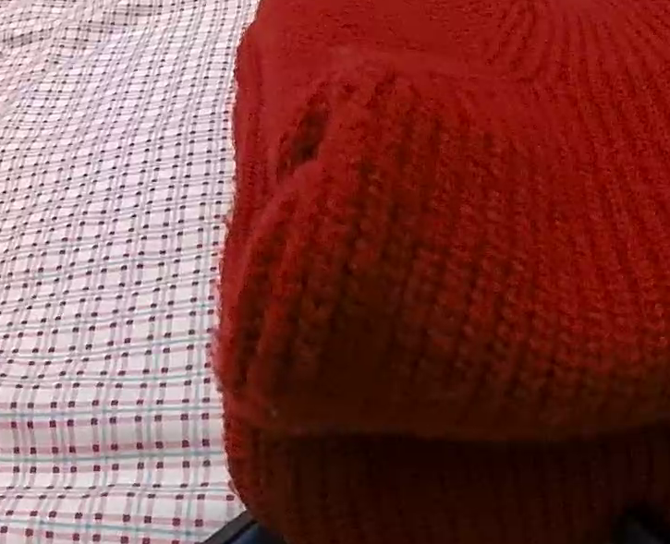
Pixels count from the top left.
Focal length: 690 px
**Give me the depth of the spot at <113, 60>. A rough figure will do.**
369 mm

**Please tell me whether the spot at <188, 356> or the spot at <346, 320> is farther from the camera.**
the spot at <188, 356>

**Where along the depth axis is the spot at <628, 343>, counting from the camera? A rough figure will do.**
98 mm

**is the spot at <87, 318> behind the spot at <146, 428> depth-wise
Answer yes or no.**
yes

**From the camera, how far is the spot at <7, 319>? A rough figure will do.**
250 mm

